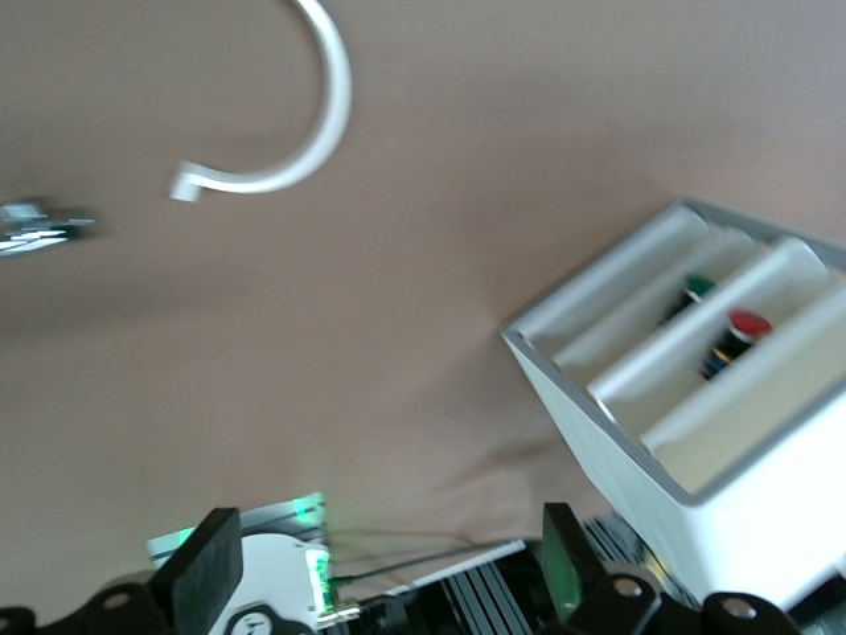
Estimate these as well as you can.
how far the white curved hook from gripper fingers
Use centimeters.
33.5 centimetres
